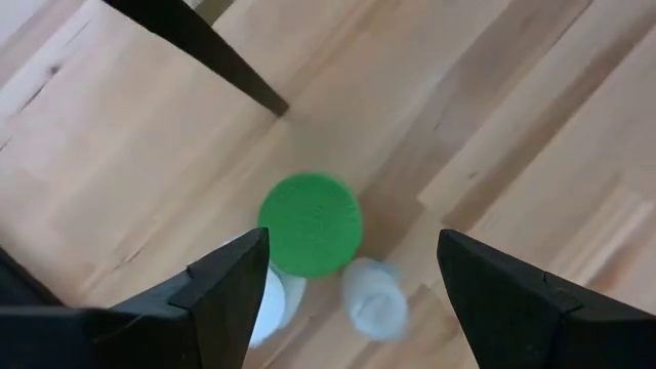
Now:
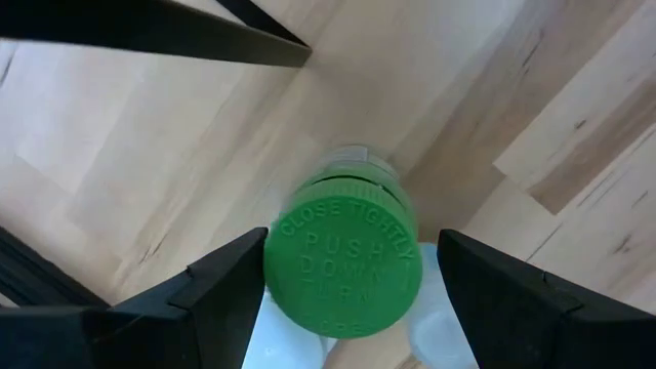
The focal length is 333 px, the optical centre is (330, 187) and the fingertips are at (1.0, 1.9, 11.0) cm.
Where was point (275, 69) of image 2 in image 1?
[260, 117]
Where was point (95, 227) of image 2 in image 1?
[76, 236]
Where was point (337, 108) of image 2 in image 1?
[304, 149]
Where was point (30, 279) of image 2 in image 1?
[10, 280]
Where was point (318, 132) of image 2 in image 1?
[287, 166]
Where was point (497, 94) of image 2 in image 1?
[417, 149]
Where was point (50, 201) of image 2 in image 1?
[39, 210]
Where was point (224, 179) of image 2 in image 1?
[205, 199]
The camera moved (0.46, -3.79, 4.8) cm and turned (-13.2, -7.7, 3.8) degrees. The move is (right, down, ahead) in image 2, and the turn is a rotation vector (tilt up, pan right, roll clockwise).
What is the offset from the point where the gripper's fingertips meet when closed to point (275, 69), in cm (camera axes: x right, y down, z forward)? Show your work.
In image 1: (260, 117)
Lens distortion: small
Without the rotation = (260, 117) rotated by (13.2, 7.7, -3.8) degrees = (295, 37)
Parallax in y = 37 - 69 = -32 px
Pixels from centre = 37 - 187 = -150 px
Depth = (focal length * move down - pixels from centre * move ahead) / parallax = (333 * (-3.79) - (-150) * 4.8) / (-32) = (-1262.07 - (-720)) / (-32) = -542.07 / (-32) = 16.9 cm
Right of the camera = (x - centre x) * depth / focal length = (275 - 330) * 16.9 / 333 = -2.8 cm
Down from the camera = (y - centre y) * depth / focal length = (69 - 187) * 16.9 / 333 = -6.0 cm
Offset = (right, down, depth) - fingertips = (-2.8, -6.0, 16.9) - (1.0, 1.9, 11.0) = (-3.8, -7.9, 5.9) cm
Would the fingertips close on that exact spot? no
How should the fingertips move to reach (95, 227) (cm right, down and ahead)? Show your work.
In image 1: (76, 236)
Lens distortion: small
Without the rotation = (76, 236) rotated by (13.2, 7.7, -3.8) degrees = (144, 172)
Parallax in y = 172 - 227 = -55 px
Pixels from centre = 172 - 187 = -15 px
Depth = (focal length * move down - pixels from centre * move ahead) / parallax = (333 * (-3.79) - (-15) * 4.8) / (-55) = (-1262.07 - (-72)) / (-55) = -1190.07 / (-55) = 21.6 cm
Right of the camera ≈ -15.4 cm
Down from the camera ≈ 2.6 cm
Offset = (right, down, depth) - fingertips = (-15.4, 2.6, 21.6) - (1.0, 1.9, 11.0) = (-16.4, 0.7, 10.6) cm
Would the fingertips close on that exact spot? no
